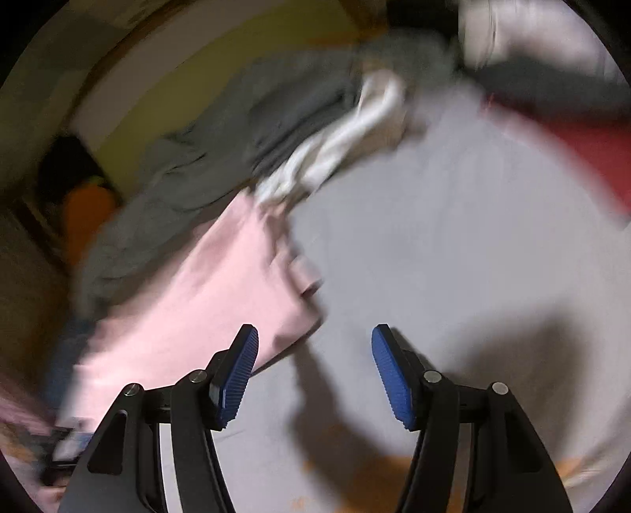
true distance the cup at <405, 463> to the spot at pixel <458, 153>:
Not in the image
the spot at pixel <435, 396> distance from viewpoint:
6.1 cm
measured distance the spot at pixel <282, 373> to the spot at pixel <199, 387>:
7.3 cm
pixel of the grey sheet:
<454, 257>
